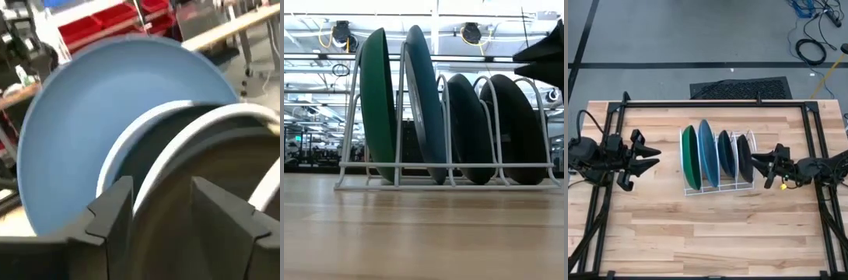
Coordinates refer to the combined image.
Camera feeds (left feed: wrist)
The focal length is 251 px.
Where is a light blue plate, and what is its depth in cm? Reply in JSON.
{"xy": [90, 133], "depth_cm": 24.7}
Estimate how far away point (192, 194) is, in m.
0.098
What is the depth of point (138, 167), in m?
0.191
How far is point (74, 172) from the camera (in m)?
0.239
